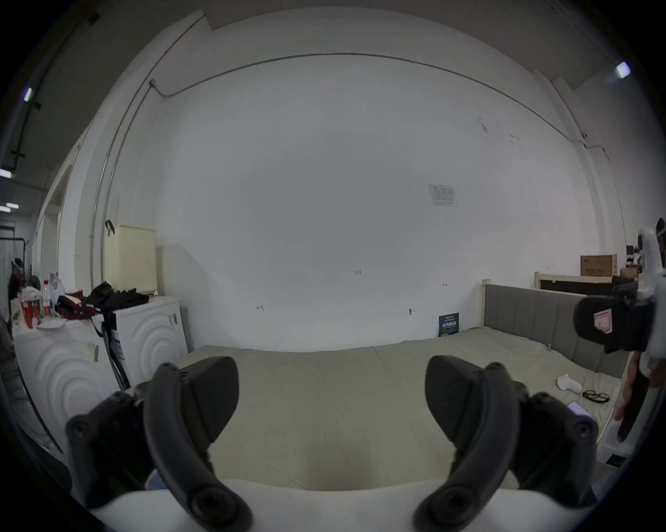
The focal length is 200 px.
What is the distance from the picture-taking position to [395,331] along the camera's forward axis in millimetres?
1207

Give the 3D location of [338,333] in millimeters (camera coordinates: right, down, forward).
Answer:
(32, 425, 1205)

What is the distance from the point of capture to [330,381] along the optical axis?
0.769 m

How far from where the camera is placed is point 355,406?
58.7 cm

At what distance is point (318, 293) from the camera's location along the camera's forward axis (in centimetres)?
121.3

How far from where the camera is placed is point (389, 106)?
4.067 ft

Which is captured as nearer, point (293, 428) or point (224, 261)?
point (293, 428)

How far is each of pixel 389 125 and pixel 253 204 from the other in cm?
118.3

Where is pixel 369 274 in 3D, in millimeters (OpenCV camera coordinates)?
(229, 45, 1217)

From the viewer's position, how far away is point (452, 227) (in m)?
1.226

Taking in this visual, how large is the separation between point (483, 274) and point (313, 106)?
6.115 feet

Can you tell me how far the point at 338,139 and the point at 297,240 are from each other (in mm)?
802

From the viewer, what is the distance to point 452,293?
121.7 centimetres

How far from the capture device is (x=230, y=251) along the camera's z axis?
1.221 meters

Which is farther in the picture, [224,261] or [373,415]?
[224,261]

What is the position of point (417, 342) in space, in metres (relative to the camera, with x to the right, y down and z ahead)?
(0.534, 0.480, 1.122)

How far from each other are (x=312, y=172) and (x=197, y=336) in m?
1.463

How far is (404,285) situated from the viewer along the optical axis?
1.217 metres

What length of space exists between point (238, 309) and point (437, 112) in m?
2.304

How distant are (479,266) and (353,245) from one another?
0.976 m

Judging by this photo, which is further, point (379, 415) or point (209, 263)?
point (209, 263)
